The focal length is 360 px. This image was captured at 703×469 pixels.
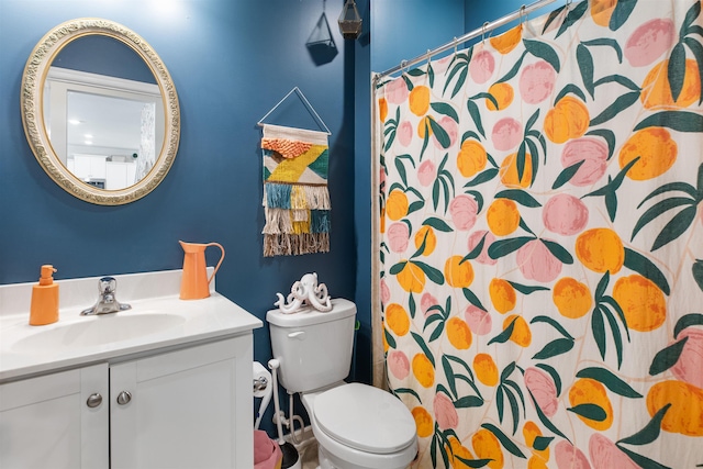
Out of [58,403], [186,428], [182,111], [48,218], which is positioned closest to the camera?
[58,403]

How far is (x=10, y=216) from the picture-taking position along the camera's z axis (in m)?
1.20

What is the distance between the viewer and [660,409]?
91 centimetres

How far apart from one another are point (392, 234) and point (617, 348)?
93 centimetres

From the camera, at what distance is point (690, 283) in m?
0.87

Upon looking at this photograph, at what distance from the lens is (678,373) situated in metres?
0.89

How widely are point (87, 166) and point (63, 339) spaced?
603 mm

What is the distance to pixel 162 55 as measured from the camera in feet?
4.66

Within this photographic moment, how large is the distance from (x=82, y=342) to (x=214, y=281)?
1.66 feet

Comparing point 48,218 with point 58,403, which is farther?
point 48,218

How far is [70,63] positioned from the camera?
1.27 metres

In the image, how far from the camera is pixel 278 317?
1.60 metres

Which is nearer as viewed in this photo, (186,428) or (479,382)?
(186,428)

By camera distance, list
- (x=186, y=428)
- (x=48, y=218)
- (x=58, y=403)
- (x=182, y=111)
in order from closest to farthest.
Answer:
(x=58, y=403) → (x=186, y=428) → (x=48, y=218) → (x=182, y=111)

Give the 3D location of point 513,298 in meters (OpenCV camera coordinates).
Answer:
(0.54, 0.21, 1.21)

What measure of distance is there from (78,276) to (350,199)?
1222mm

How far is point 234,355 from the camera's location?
1.12 m

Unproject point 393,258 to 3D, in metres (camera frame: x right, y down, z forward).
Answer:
(0.20, 0.11, 1.68)

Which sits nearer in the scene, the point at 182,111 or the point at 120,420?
the point at 120,420

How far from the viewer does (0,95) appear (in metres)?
1.17

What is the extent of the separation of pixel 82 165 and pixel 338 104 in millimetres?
1162

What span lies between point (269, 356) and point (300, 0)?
1.71 metres

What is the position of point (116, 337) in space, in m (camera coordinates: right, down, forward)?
(-0.78, 0.34, 1.21)
